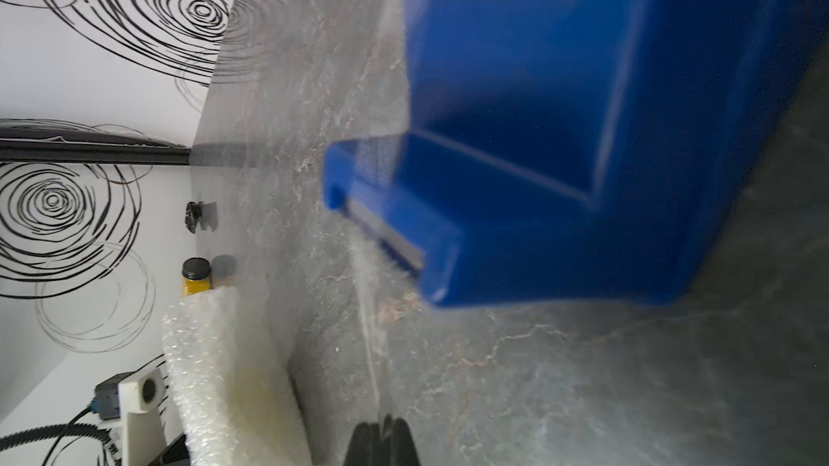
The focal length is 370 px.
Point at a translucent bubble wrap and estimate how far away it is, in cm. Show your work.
Position in the image: (230, 387)
Opposite edges: (186, 434), (297, 407)
Span in pixels = sqrt((297 - 186)**2 + (434 - 407)**2) = 114 px
Real span ~ 7.5 cm
Depth = focal length * real span / span in pixels = 370 * 7.5 / 114 = 24.3 cm
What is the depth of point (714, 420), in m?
0.079
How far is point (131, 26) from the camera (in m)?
0.497
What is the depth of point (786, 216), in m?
0.069
